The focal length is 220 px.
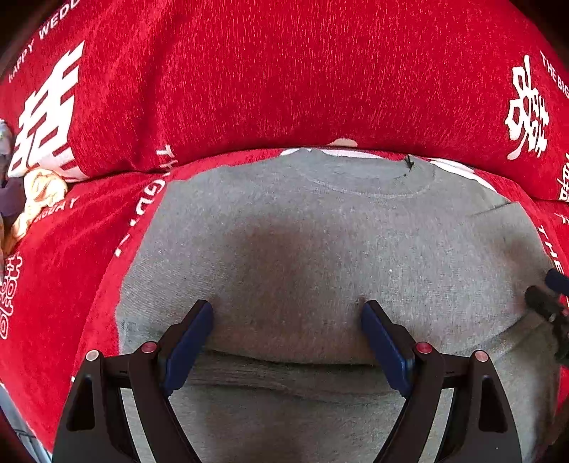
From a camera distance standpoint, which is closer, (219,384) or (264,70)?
(219,384)

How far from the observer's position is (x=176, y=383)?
6.3 centimetres

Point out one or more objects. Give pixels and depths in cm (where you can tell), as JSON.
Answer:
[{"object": "pale yellow cloth", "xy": [39, 196]}, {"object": "small grey knit sweater", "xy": [301, 228], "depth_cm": 16.7}]

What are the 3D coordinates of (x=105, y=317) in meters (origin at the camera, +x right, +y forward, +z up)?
(-0.168, 0.143, -0.068)

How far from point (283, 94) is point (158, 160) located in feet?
0.668

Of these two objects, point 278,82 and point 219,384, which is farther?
point 278,82

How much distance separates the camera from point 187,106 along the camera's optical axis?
20.5 cm

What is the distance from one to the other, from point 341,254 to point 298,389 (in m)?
0.091

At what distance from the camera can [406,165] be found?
22.9 centimetres

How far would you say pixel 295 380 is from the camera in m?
0.100

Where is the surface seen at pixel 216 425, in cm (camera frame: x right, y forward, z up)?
(-3.9, 8.7, -10.2)

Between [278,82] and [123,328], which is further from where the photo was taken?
[278,82]

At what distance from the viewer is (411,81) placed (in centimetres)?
16.2

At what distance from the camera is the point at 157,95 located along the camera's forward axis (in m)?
0.191

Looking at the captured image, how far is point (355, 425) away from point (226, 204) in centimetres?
19.1

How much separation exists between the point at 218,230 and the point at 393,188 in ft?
0.561

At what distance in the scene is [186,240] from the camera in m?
0.157

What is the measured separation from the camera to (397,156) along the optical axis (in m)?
0.250
